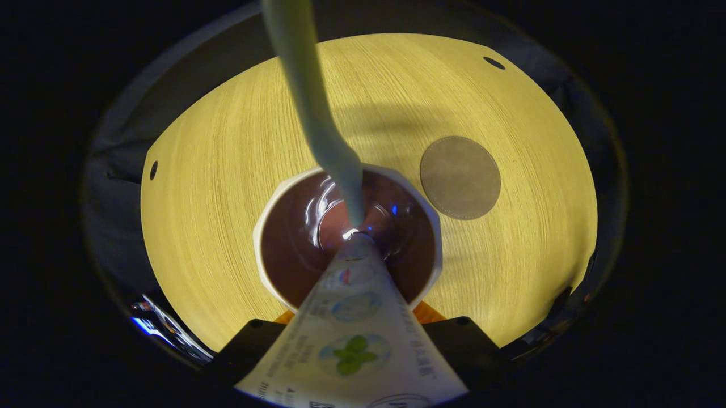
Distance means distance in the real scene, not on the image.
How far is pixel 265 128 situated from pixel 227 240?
8.73 inches

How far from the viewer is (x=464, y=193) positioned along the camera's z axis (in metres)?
0.242

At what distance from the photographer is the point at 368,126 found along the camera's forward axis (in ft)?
0.817

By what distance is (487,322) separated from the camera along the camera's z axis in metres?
0.236

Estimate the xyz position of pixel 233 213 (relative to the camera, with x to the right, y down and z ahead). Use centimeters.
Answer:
(-20.5, 1.0, 24.0)

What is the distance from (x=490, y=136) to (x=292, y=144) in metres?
0.339

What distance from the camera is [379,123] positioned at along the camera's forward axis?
24.9cm

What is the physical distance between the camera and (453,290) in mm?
238

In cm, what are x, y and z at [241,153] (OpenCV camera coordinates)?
(-19.8, -10.3, 24.1)

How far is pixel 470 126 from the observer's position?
0.244m

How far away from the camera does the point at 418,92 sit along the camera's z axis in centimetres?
24.8

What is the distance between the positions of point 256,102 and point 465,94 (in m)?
0.404

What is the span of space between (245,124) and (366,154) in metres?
0.227

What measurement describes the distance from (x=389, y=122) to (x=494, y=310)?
455 mm

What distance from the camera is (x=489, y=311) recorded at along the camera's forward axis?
237 mm

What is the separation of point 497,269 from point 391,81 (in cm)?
42.7

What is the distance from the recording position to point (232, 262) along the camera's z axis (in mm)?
238

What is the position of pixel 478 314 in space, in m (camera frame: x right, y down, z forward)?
(0.230, 0.236, 0.237)
